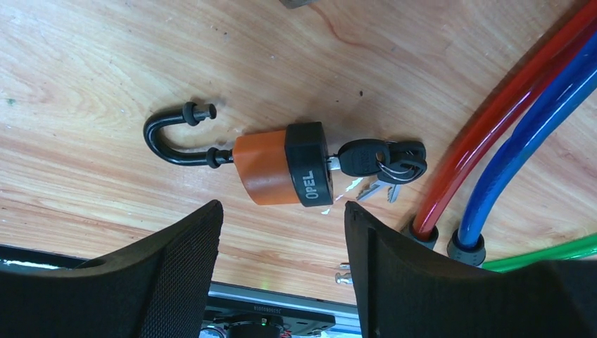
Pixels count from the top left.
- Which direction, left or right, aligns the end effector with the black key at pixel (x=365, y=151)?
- Right.
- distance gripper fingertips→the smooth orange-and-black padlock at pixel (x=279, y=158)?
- Approx. 2.8 cm.
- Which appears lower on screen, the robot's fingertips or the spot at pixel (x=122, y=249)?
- The spot at pixel (x=122, y=249).
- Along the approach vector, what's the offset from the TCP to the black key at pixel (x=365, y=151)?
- Approx. 1.2 cm.
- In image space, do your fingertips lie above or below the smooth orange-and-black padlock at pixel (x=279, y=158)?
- Below.
